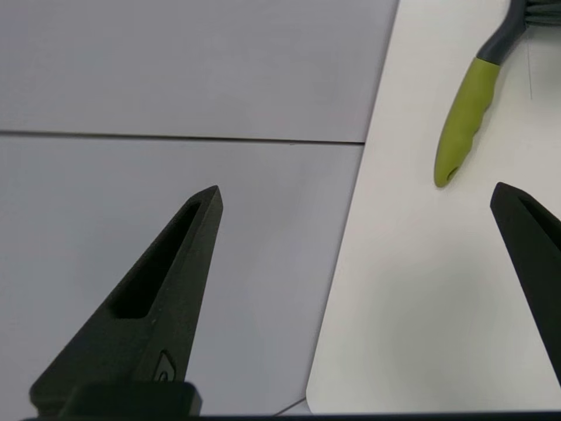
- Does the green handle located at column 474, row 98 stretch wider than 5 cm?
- No
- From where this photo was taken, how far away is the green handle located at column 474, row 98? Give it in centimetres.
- 32 cm
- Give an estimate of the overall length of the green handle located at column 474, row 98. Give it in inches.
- 5 in
